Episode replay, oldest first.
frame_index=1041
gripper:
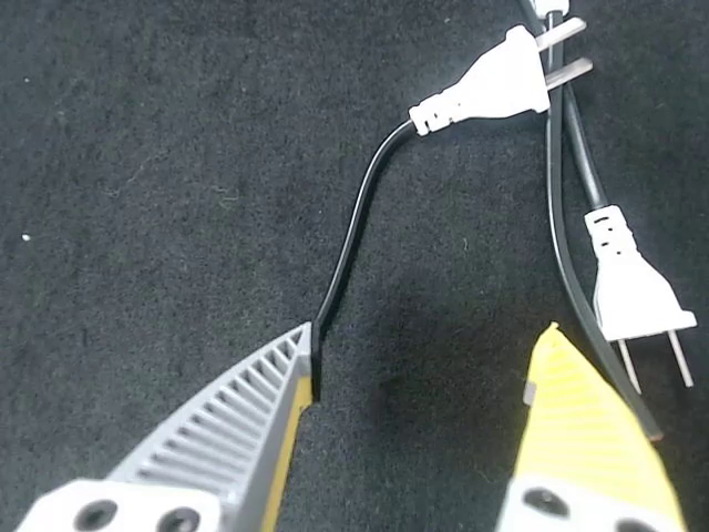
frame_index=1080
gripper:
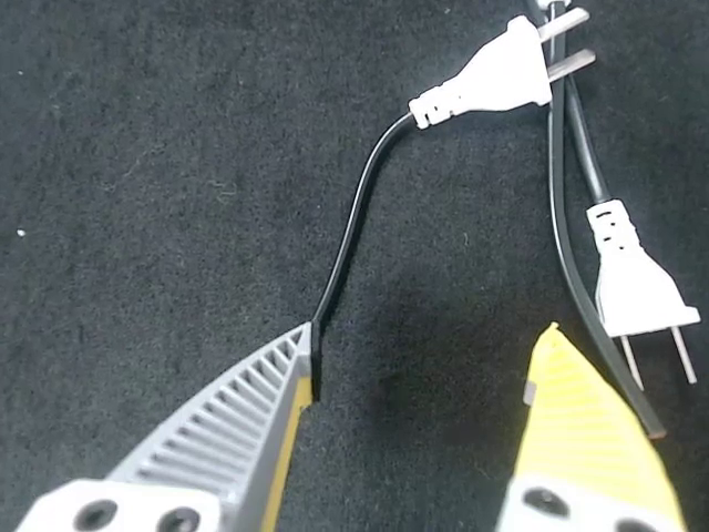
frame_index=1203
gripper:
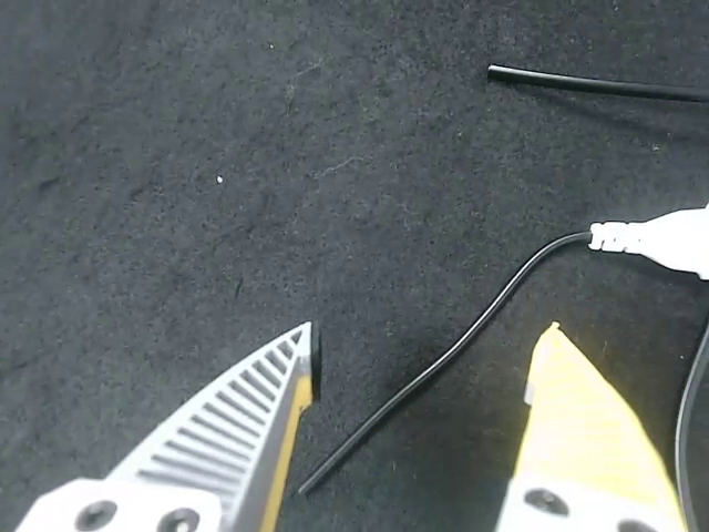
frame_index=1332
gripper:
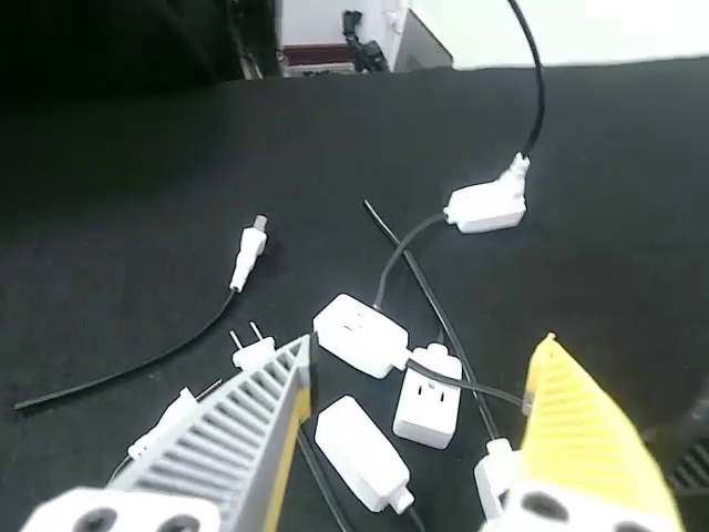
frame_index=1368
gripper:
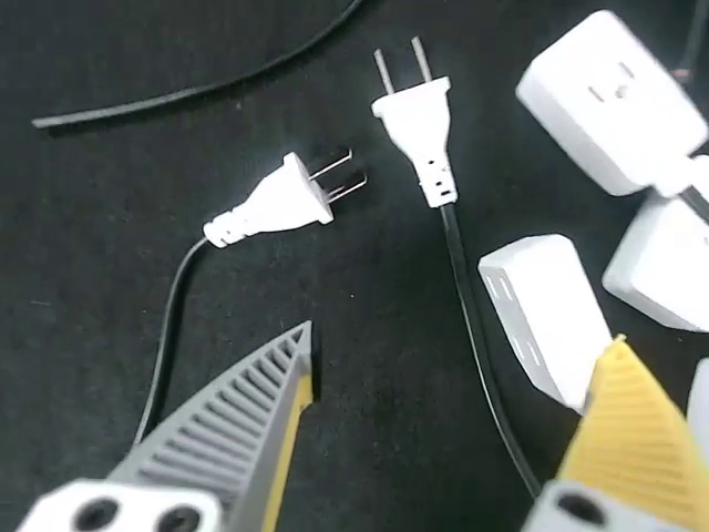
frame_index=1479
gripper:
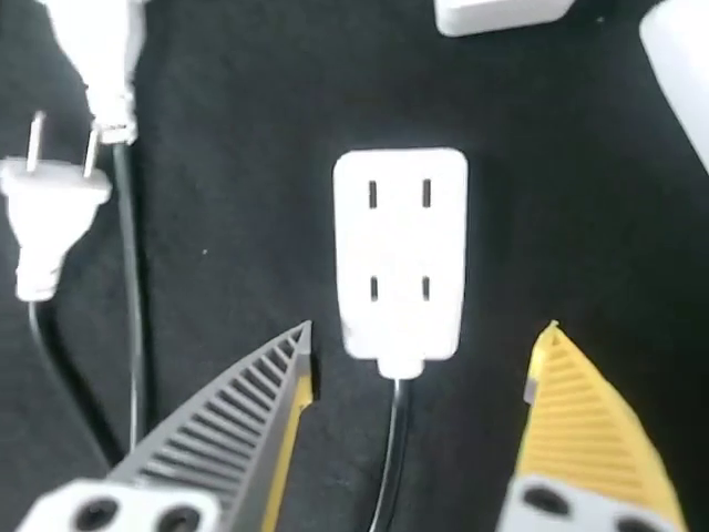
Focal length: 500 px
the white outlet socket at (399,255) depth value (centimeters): 11.6
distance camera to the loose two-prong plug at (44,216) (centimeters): 13.1
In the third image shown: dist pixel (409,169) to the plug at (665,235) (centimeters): 8.5
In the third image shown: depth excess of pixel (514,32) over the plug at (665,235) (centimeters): 2.8
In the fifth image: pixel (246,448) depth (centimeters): 8.6
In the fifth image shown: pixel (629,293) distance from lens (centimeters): 15.7
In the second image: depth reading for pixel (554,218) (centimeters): 15.1
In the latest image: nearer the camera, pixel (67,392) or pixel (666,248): pixel (666,248)
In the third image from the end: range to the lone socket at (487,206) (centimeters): 35.2
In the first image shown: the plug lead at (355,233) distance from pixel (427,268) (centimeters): 2.5
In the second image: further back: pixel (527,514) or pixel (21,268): pixel (21,268)
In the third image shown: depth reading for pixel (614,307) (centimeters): 17.1
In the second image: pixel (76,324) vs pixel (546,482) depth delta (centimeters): 9.0
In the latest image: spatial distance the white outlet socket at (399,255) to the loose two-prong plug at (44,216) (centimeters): 9.2
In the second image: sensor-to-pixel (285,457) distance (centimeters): 9.9
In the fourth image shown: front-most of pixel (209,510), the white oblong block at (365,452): pixel (209,510)
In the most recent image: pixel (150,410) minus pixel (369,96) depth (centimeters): 2.3
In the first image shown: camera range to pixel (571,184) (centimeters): 15.6
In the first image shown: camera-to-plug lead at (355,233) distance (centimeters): 15.8
